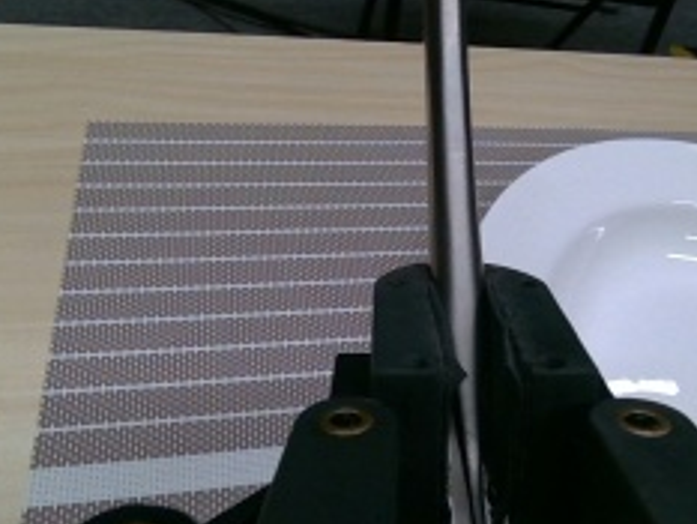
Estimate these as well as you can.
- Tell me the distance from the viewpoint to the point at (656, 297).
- About 0.248 metres
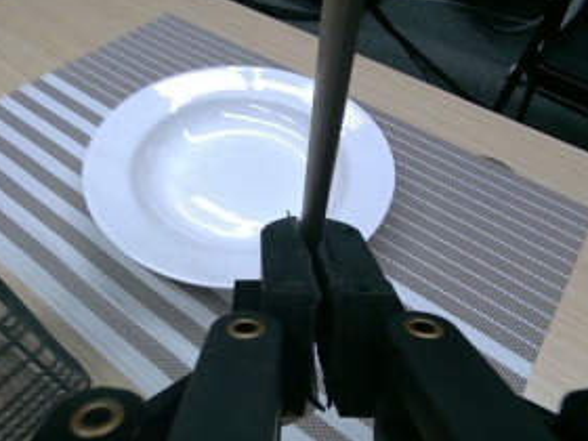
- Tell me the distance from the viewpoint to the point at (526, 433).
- About 0.050 metres
